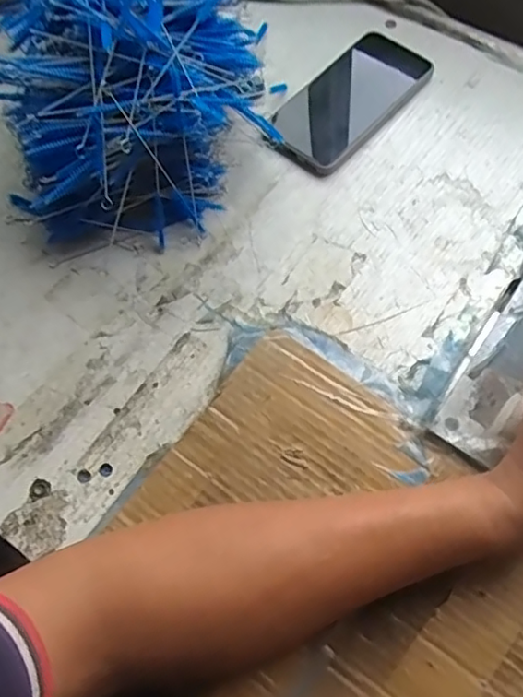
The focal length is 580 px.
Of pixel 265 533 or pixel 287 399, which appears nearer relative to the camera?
pixel 265 533

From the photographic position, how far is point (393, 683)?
1.081 feet

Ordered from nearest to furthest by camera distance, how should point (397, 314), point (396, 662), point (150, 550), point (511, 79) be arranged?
point (150, 550)
point (396, 662)
point (397, 314)
point (511, 79)

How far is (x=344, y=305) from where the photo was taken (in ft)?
1.437

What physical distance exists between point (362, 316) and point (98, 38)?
0.885 feet

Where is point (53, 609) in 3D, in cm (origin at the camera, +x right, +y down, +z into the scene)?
(-9.6, 12.2, 27.7)

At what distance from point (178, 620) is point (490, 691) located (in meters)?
0.184

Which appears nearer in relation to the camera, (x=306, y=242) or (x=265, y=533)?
(x=265, y=533)

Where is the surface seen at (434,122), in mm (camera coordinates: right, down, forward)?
(158, -206, 515)

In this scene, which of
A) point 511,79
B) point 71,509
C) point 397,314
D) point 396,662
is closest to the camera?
point 396,662

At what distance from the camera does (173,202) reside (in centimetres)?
46.2

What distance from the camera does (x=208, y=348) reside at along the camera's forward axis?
1.410 ft

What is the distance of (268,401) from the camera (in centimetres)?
40.3

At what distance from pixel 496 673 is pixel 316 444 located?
0.169 meters

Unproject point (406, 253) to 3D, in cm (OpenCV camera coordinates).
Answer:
(11.7, -7.7, 45.6)

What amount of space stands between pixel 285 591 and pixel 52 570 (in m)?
0.118

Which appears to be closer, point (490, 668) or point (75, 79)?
point (490, 668)

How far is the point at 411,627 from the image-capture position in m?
0.338

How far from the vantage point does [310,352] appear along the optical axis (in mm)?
416

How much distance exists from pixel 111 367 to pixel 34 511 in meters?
0.108

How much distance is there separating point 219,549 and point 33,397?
201 millimetres

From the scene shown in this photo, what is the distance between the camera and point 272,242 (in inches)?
18.36

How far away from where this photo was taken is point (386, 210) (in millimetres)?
473
